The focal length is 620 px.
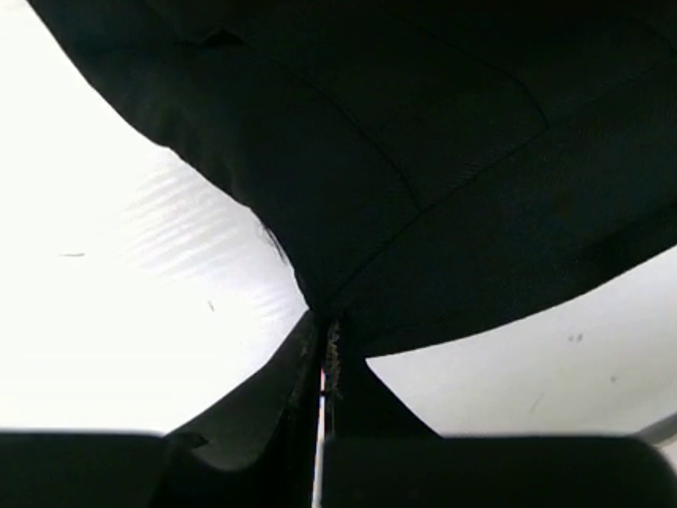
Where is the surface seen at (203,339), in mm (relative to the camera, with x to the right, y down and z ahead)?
(-67, 42, 310)

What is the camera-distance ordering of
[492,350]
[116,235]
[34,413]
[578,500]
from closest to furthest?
1. [578,500]
2. [116,235]
3. [34,413]
4. [492,350]

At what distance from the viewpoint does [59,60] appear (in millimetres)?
258

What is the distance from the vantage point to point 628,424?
375mm

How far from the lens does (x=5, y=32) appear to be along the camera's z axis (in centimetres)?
25.1

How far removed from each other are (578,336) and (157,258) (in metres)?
0.230

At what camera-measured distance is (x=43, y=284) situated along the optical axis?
28.8 cm

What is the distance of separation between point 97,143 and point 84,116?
0.040 feet

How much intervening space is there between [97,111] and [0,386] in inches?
5.64

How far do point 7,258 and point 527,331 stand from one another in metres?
0.263

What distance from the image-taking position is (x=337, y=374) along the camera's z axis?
101 millimetres

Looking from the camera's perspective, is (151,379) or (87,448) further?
(151,379)

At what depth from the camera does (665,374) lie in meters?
0.366

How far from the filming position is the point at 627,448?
3.4 centimetres

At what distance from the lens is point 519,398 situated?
0.355 metres

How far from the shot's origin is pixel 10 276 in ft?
0.934

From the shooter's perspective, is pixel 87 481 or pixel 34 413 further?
pixel 34 413

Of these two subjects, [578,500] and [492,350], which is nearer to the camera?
[578,500]

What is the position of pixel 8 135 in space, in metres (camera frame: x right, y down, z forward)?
(-0.140, -0.050, 0.264)

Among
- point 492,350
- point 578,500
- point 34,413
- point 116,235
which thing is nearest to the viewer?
point 578,500

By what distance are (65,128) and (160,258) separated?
0.230 ft

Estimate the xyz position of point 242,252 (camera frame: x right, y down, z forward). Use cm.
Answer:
(-4.6, -0.1, 29.8)

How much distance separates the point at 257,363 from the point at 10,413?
123 millimetres
